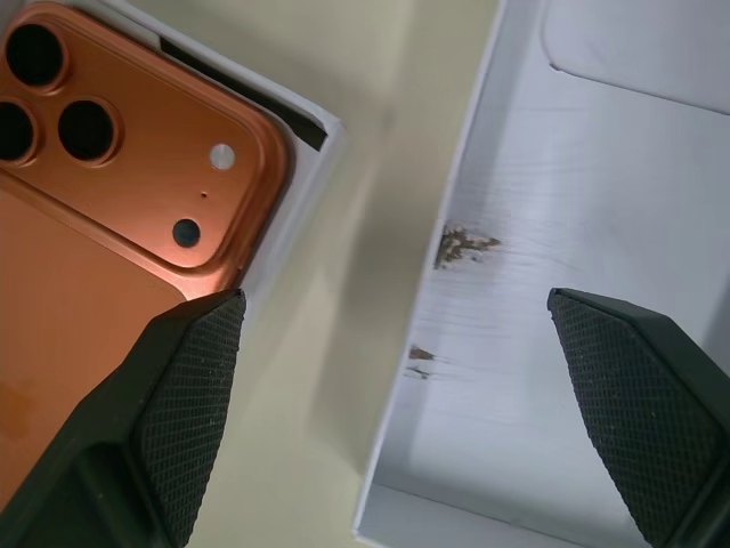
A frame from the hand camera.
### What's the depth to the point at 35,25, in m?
The camera is 0.116 meters from the point at 35,25.

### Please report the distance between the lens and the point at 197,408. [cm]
It's roughly 7.4 centimeters from the lens.

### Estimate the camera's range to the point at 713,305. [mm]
It's 129 millimeters away.

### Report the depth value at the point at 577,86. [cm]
The camera is 12.8 centimeters from the point at 577,86.

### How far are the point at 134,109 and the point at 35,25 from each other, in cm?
About 3.3 centimeters, straight-line.

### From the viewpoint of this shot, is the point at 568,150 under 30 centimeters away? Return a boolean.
True

